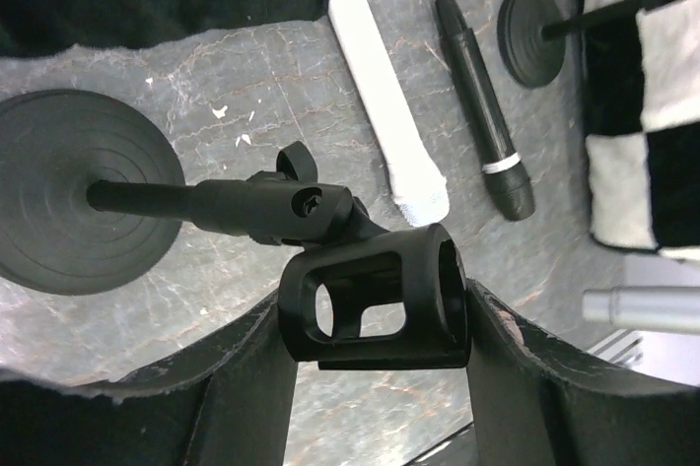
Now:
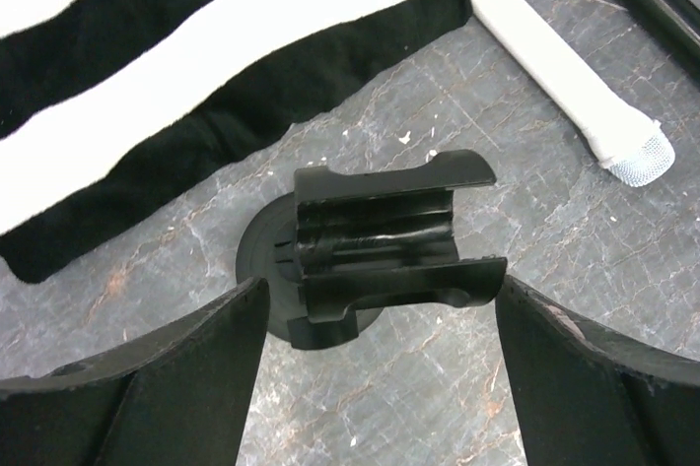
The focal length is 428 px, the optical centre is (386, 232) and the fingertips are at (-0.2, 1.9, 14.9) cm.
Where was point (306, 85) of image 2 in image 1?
[111, 6]
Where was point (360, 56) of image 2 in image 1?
[194, 4]
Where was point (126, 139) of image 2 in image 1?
out of view
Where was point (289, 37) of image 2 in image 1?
out of view
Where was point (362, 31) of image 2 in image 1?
out of view
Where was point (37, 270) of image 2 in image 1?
out of view
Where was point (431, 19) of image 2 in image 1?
[284, 1]
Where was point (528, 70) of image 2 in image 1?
[359, 91]
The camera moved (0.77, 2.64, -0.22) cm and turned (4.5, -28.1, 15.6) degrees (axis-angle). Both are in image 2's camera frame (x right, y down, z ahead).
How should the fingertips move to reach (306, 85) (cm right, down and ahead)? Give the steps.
In image 1: (111, 6)
Lens distortion: small
Corrected for the turn = (111, 6) rotated by (-4.5, 28.1, -15.6) degrees = (319, 122)
Shift in y = 122 - 85 = 37 px
Pixels from centre = 122 - 232 = -110 px
Depth = (focal length × move down - pixels from centre × move ahead) / shift = (428 × 2.64 - (-110) × (-0.22)) / 37 = (1129.92 - 24.2) / 37 = 1105.72 / 37 = 29.9 cm
Right of the camera = (x - centre x) × depth / focal length = (306 - 386) × 29.9 / 428 = -5.6 cm
Down from the camera = (y - centre y) × depth / focal length = (85 - 232) × 29.9 / 428 = -10.3 cm
Offset = (right, down, depth) - fingertips = (-5.6, -10.3, 29.9) - (-0.2, 1.9, 14.9) = (-5.4, -12.2, 15.0) cm
Between the fingers? no
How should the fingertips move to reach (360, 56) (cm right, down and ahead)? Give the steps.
In image 1: (194, 4)
Lens distortion: small
Corrected for the turn = (194, 4) rotated by (-4.5, 28.1, -15.6) degrees = (374, 92)
Shift in y = 92 - 56 = 36 px
Pixels from centre = 92 - 232 = -140 px
Depth = (focal length × move down - pixels from centre × move ahead) / shift = (428 × 2.64 - (-140) × (-0.22)) / 36 = (1129.92 - 30.8) / 36 = 1099.12 / 36 = 30.5 cm
Right of the camera = (x - centre x) × depth / focal length = (360 - 386) × 30.5 / 428 = -1.9 cm
Down from the camera = (y - centre y) × depth / focal length = (56 - 232) × 30.5 / 428 = -12.5 cm
Offset = (right, down, depth) - fingertips = (-1.9, -12.5, 30.5) - (-0.2, 1.9, 14.9) = (-1.7, -14.4, 15.6) cm
Between the fingers? no
